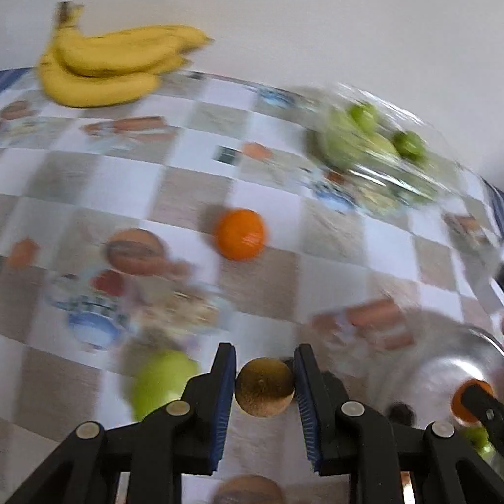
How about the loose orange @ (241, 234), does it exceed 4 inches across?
nope
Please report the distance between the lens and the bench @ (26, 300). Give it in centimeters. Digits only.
18
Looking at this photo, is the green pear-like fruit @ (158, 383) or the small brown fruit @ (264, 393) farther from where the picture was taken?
green pear-like fruit
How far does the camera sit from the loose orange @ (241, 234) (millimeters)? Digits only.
214
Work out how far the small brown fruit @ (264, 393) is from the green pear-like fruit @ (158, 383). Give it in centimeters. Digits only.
8
